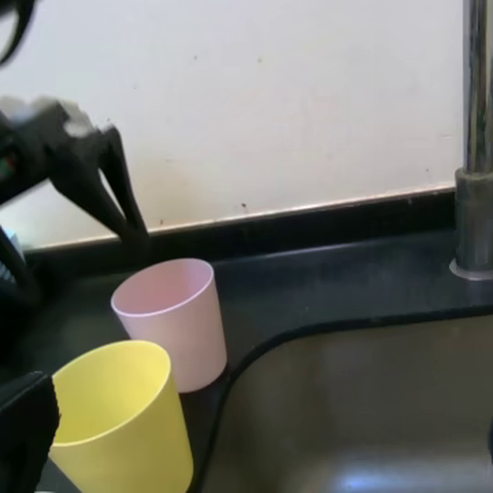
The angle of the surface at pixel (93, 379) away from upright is 13 degrees.
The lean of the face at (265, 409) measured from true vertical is 7 degrees.
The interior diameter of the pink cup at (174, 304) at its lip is 0.07 m.
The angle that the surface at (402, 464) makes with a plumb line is 47 degrees.
